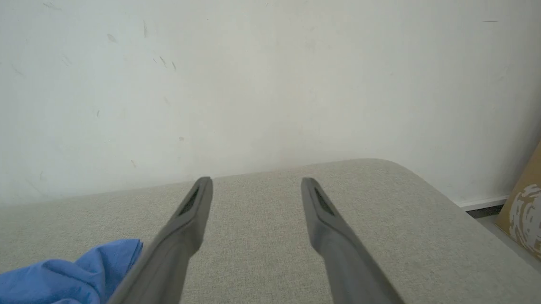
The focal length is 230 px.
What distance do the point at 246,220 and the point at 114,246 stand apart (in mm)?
157

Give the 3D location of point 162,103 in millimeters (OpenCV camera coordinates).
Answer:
(-221, -98, 463)

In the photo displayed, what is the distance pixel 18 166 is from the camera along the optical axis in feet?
1.597

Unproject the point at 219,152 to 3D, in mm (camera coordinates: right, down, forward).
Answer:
(-119, 0, 535)

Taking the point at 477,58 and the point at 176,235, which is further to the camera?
the point at 477,58

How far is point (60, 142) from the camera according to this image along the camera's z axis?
473 mm

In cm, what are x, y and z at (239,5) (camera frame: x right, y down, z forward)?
(-5.4, -25.1, 39.5)

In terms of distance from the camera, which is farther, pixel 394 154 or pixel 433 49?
pixel 394 154

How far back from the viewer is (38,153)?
0.479m

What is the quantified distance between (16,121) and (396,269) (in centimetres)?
71.0

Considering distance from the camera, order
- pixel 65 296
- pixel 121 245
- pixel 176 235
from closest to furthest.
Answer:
pixel 176 235
pixel 65 296
pixel 121 245

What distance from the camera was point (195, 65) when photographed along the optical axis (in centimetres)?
43.5

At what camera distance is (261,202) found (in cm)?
35.0

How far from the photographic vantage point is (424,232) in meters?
0.292

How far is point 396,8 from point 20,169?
860 mm

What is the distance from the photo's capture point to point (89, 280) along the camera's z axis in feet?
0.705

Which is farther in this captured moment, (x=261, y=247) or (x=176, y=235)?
(x=261, y=247)

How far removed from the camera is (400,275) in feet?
0.780

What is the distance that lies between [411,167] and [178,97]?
1.931 feet

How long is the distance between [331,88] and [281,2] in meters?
0.187

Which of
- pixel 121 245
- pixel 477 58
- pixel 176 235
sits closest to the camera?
pixel 176 235

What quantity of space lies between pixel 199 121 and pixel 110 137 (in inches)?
7.75

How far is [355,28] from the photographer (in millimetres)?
433
